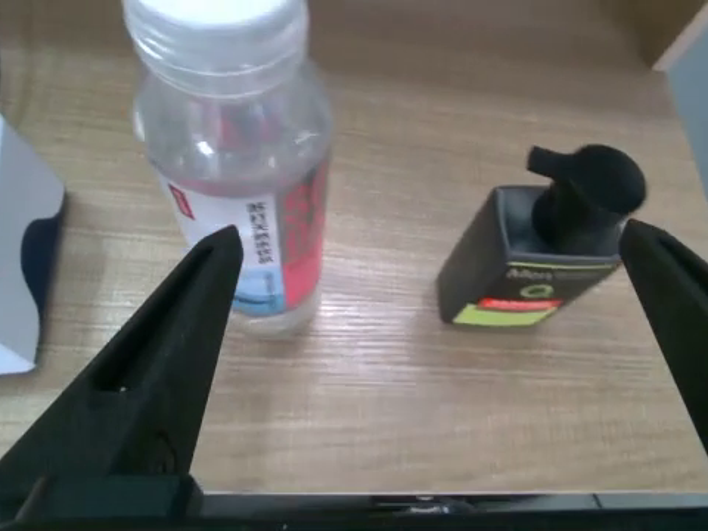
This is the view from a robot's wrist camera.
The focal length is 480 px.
[INFO] pixel 370,400 vs the green-and-yellow label located at 516,292 nearer: The green-and-yellow label located at 516,292
[INFO] estimated 3D distance, pixel 359,440 to the green-and-yellow label located at 516,292: 0.111 m
[INFO] real distance pixel 397,341 to pixel 425,388: 0.030 m
